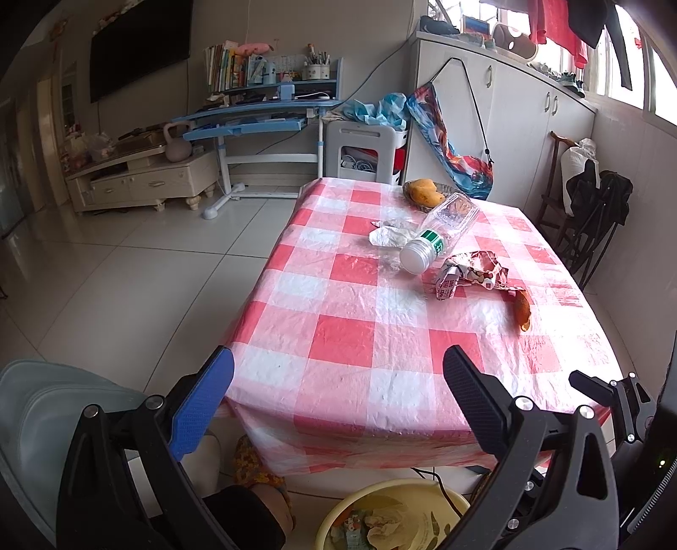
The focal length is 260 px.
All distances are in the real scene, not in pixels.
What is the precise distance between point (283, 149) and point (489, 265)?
1432mm

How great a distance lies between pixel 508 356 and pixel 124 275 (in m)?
1.367

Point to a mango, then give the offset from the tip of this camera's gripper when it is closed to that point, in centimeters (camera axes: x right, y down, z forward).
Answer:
(423, 191), offset (16.2, -19.0, 32.1)

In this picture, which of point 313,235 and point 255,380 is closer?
point 255,380

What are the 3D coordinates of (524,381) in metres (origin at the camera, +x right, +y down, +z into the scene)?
(0.188, 0.107, 0.195)

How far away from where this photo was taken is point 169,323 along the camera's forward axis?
2.455ft

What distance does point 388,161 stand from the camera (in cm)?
114.6

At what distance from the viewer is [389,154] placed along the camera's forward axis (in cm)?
111.8

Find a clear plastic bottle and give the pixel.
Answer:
(440, 235)

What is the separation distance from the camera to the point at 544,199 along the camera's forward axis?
1098 millimetres

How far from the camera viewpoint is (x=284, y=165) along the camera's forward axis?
150.8cm

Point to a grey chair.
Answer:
(38, 413)

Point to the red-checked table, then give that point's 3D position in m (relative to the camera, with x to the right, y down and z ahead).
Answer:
[338, 339], at (0.002, 0.061, 0.239)

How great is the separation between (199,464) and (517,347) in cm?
51.5

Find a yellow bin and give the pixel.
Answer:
[338, 522]

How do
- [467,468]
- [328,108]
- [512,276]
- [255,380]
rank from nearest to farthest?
[255,380], [512,276], [467,468], [328,108]

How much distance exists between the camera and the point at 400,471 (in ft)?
1.487

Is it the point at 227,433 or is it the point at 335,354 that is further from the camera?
the point at 227,433

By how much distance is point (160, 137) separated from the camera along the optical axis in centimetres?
113.2

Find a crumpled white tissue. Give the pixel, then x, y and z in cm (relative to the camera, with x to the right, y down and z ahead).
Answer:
[386, 235], at (7.0, -5.6, 36.1)

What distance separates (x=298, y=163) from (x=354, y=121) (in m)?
0.503

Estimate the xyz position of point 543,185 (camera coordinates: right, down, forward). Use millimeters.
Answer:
(1236, -537, 1127)

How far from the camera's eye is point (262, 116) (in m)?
0.951
